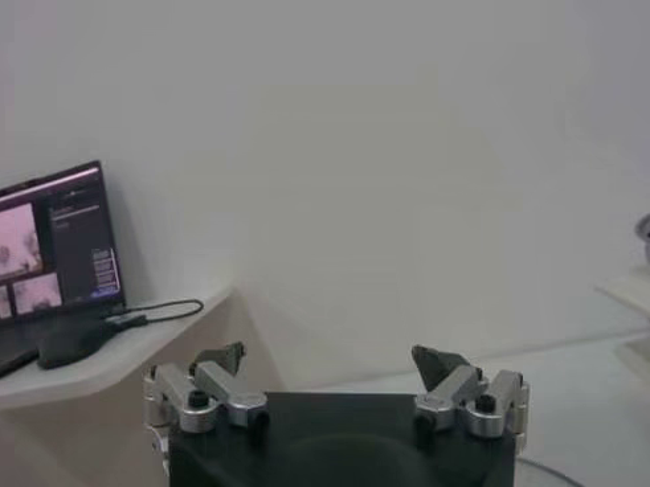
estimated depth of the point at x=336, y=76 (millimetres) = 657
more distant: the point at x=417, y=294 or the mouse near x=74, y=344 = point at x=417, y=294
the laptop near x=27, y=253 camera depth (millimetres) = 750
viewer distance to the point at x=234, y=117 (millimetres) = 694
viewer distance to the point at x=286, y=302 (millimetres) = 723
